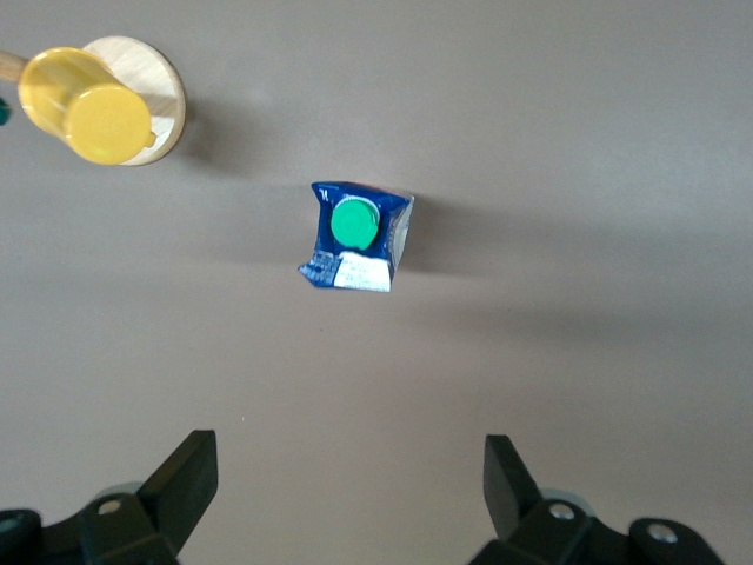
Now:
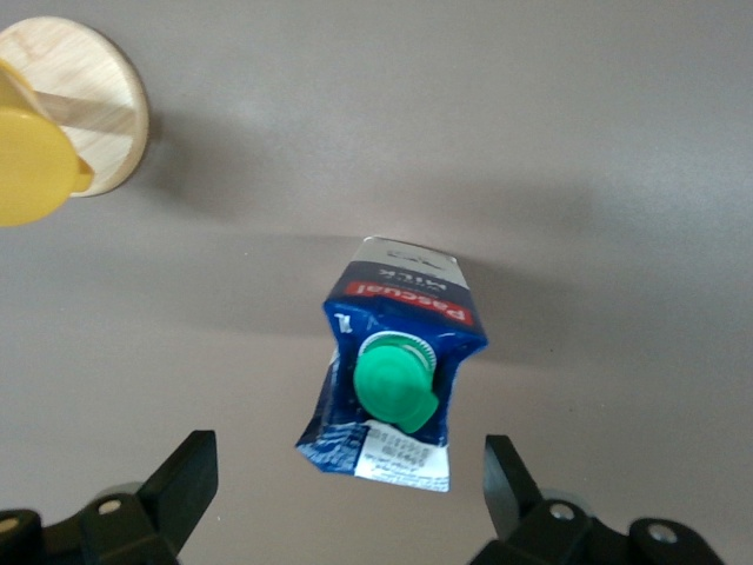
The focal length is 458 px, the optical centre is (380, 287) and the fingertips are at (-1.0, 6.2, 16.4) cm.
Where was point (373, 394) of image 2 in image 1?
[342, 230]
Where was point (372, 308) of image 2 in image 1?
[340, 185]
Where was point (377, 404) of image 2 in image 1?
[344, 236]
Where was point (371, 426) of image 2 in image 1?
[343, 258]
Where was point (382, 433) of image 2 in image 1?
[350, 261]
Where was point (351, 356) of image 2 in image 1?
[329, 214]
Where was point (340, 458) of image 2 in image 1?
[325, 277]
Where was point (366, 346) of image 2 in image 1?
[337, 207]
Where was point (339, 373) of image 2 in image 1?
[322, 224]
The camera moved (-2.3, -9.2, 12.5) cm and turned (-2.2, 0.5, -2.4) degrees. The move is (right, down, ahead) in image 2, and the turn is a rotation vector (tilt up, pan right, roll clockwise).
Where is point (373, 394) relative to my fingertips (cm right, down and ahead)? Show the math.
In image 1: (342, 230)
Lens distortion: small
Without the rotation = (342, 230) rotated by (2.2, -0.5, 2.4) degrees = (341, 210)
Shift in y = 210 − 394 = -184 px
Pixels from centre = 210 − 287 = -77 px
Depth = (focal length × move down − pixels from centre × move ahead) ÷ shift = (458 × (-9.2) − (-77) × 12.5) ÷ (-184) = (-4213.6 − (-962.5)) ÷ (-184) = -3251.1 ÷ (-184) = 17.7 cm
Right of the camera = (x − centre x) × depth ÷ focal length = (373 − 380) × 17.7 ÷ 458 = -0.3 cm
Down from the camera = (y − centre y) × depth ÷ focal length = (394 − 287) × 17.7 ÷ 458 = 4.1 cm
Offset = (right, down, depth) − fingertips = (-0.3, 4.1, 17.7) − (-1.0, 6.2, 16.4) = (0.7, -2.1, 1.3) cm
Would closing now pinch that exact spot? no
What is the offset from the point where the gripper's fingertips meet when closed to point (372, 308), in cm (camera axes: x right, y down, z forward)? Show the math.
In image 1: (340, 185)
Lens distortion: small
Without the rotation = (340, 185) rotated by (2.2, -0.5, 2.4) degrees = (340, 165)
Shift in y = 165 − 308 = -143 px
Pixels from centre = 165 − 287 = -122 px
Depth = (focal length × move down − pixels from centre × move ahead) ÷ shift = (458 × (-9.2) − (-122) × 12.5) ÷ (-143) = (-4213.6 − (-1525)) ÷ (-143) = -2688.6 ÷ (-143) = 18.8 cm
Right of the camera = (x − centre x) × depth ÷ focal length = (372 − 380) × 18.8 ÷ 458 = -0.3 cm
Down from the camera = (y − centre y) × depth ÷ focal length = (308 − 287) × 18.8 ÷ 458 = 0.9 cm
Offset = (right, down, depth) − fingertips = (-0.3, 0.9, 18.8) − (-1.0, 6.2, 16.4) = (0.7, -5.3, 2.4) cm
Would closing now pinch that exact spot? no
